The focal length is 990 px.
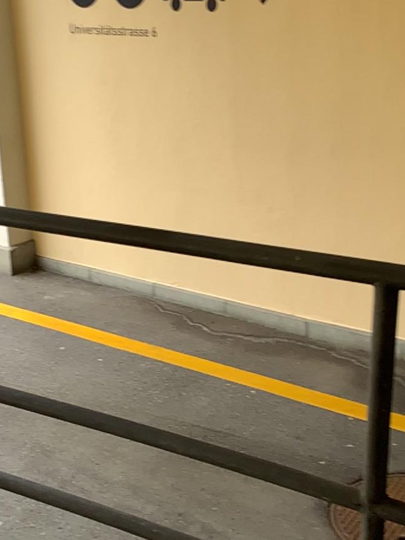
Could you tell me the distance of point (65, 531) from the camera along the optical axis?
3137 mm

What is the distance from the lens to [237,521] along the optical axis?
13.8 ft

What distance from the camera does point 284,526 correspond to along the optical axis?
165 inches

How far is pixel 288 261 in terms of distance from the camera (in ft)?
6.27
